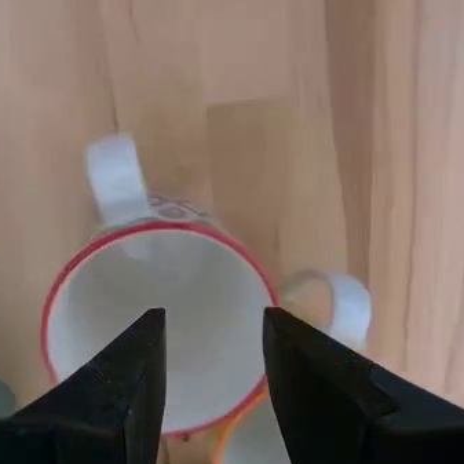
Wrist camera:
The white handle seen at (112, 154) is approximately 1.8 cm in width.
From where the picture was taken, the white handle seen at (112, 154) is about 15.6 cm away.
